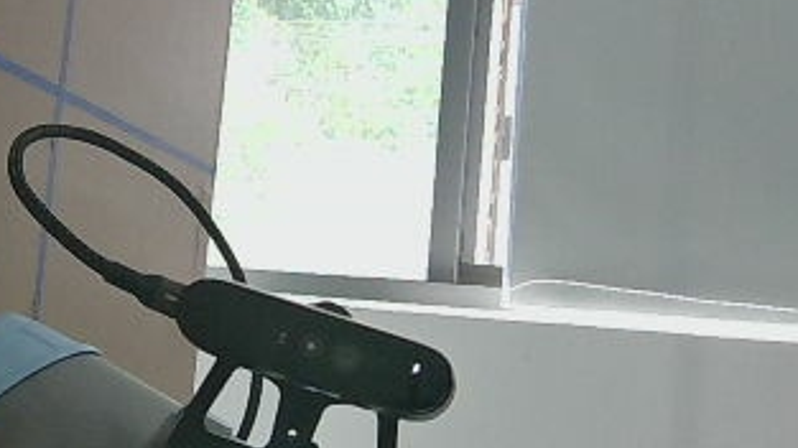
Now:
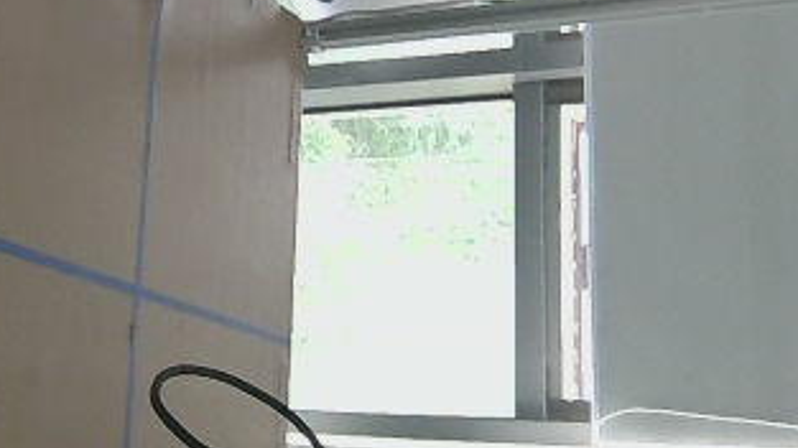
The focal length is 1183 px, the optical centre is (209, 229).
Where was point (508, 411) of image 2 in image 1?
[420, 274]
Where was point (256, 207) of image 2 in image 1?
[187, 29]
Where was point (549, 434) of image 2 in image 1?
[459, 296]
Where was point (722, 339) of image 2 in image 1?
[636, 212]
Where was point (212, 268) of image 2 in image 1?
[139, 85]
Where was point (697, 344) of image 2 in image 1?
[611, 216]
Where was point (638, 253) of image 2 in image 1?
[562, 123]
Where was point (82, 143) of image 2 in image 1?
out of view
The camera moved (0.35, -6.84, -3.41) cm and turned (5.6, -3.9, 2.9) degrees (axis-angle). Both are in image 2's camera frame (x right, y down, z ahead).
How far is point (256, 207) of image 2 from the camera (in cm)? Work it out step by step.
Same point in image 1: (187, 29)
Lens distortion: small
Without the rotation = (187, 29) rotated by (-5.6, 3.9, -2.9) degrees = (260, 146)
Parallax in y = 146 − 207 = -61 px
Pixels from centre = 146 − 229 = -83 px
Depth = (focal length × move down − pixels from centre × move ahead) ÷ parallax = (1183 × (-6.84) − (-83) × (-3.41)) ÷ (-61) = (-8091.72 − 283.03) ÷ (-61) = -8374.75 ÷ (-61) = 137.3 cm
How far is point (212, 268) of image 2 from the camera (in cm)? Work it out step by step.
Same point in image 1: (139, 85)
Lens distortion: small
Without the rotation = (139, 85) rotated by (-5.6, 3.9, -2.9) degrees = (216, 203)
Parallax in y = 203 − 268 = -65 px
Pixels from centre = 203 − 229 = -26 px
Depth = (focal length × move down − pixels from centre × move ahead) ÷ parallax = (1183 × (-6.84) − (-26) × (-3.41)) ÷ (-65) = (-8091.72 − 88.66) ÷ (-65) = -8180.38 ÷ (-65) = 125.9 cm
